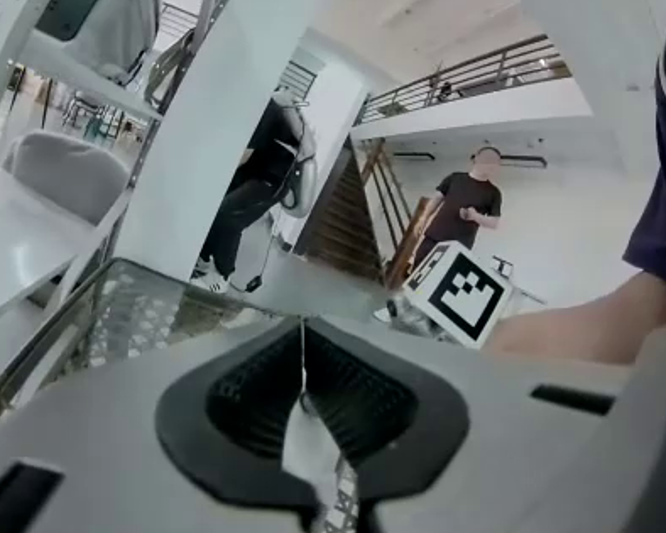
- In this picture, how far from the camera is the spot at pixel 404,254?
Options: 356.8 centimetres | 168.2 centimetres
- 356.8 centimetres
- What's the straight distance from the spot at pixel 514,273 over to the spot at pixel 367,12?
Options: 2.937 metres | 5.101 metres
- 5.101 metres
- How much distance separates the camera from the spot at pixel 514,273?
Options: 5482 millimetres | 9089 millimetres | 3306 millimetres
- 3306 millimetres
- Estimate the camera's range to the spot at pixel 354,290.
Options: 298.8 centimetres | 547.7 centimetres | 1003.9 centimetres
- 298.8 centimetres
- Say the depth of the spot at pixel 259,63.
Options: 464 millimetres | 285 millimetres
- 464 millimetres
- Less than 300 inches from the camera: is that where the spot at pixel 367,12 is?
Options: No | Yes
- Yes
